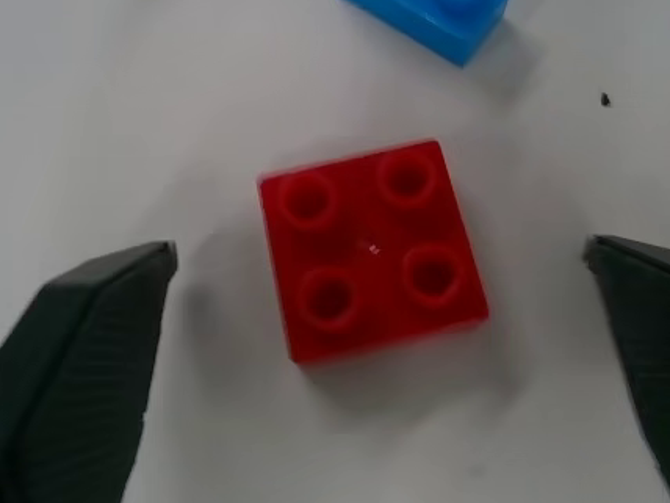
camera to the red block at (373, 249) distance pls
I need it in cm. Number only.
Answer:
10.2
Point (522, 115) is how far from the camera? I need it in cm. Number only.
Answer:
12.5
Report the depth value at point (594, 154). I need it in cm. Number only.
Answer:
12.1
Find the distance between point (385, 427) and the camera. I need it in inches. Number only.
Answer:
4.3
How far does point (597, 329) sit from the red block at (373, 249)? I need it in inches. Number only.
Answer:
1.7
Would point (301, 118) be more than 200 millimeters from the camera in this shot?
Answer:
no
